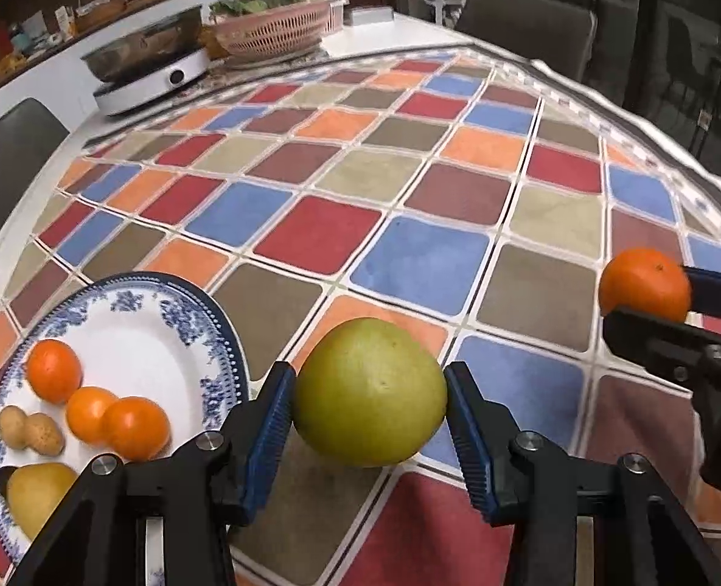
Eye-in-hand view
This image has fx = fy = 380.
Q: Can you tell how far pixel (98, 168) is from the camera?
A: 393 mm
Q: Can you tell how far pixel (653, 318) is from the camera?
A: 94 mm
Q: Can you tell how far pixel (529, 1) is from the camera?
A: 506 mm
